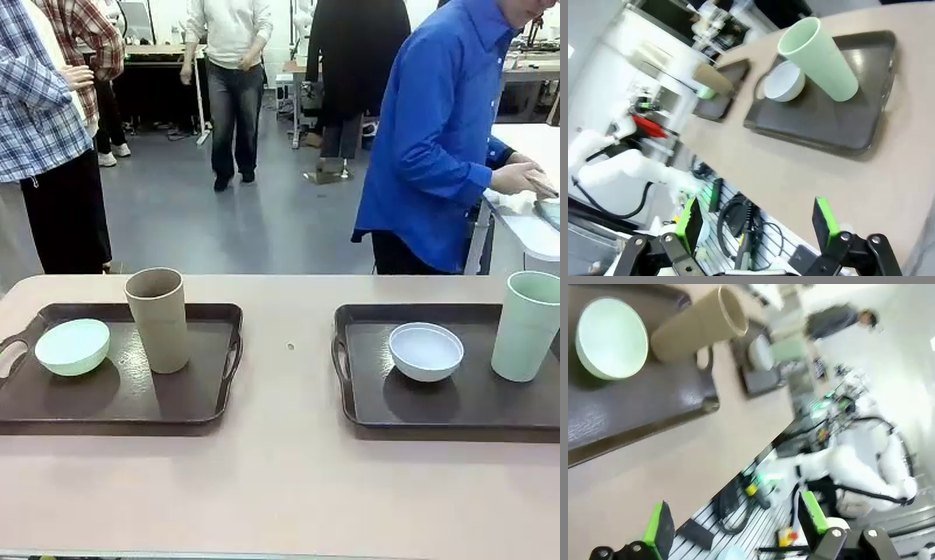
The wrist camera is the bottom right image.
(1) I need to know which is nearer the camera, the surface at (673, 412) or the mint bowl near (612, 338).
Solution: mint bowl near (612, 338)
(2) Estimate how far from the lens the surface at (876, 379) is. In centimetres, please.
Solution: 449.9
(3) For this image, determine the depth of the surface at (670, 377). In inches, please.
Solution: 17.0
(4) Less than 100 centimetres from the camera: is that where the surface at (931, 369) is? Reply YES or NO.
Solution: NO
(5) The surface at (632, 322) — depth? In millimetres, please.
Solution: 302
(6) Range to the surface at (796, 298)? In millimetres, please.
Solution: 3665
